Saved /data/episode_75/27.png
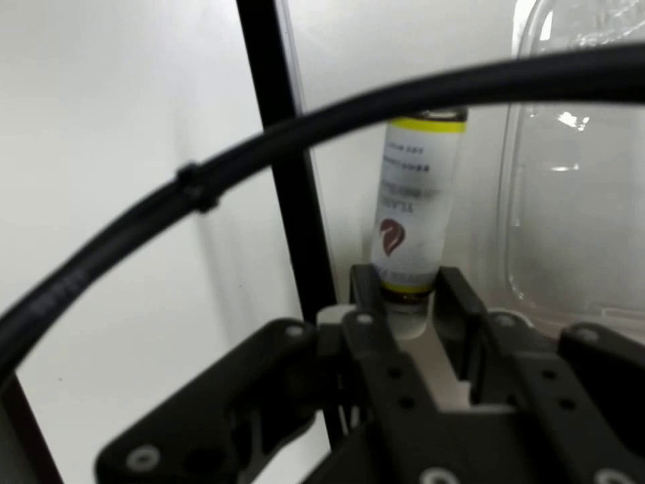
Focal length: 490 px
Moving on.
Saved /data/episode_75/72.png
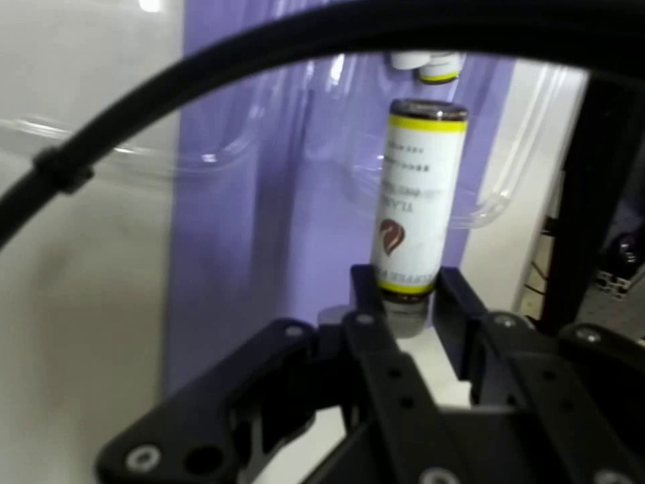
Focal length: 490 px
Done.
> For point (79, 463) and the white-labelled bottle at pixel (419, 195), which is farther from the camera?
Point (79, 463).
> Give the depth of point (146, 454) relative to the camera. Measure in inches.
Around 3.2 inches.
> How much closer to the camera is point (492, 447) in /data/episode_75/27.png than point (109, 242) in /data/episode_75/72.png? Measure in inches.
5.4 inches.
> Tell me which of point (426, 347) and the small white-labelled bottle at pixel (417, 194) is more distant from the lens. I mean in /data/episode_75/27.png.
Point (426, 347).
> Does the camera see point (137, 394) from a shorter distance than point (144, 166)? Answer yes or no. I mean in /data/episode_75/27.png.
No.
